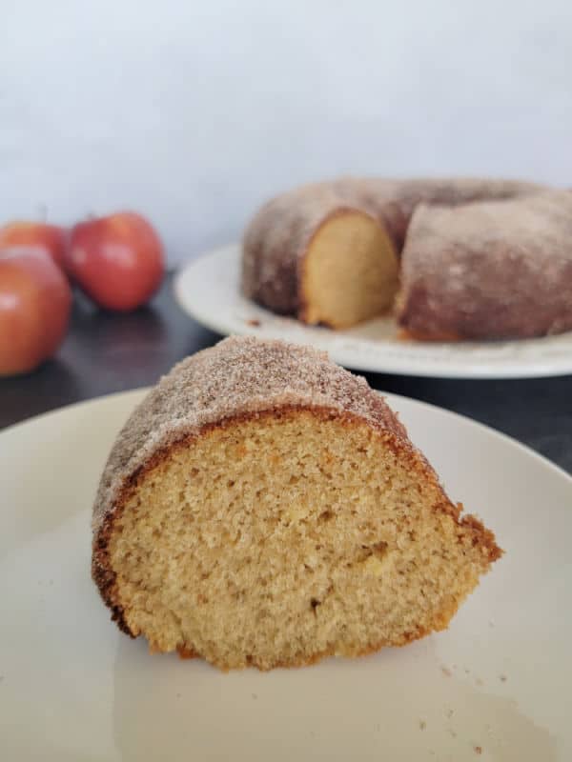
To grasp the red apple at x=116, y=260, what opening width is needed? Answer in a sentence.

It measures about 7.3 cm.

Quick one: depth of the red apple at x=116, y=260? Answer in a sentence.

Its depth is about 73.0 cm.

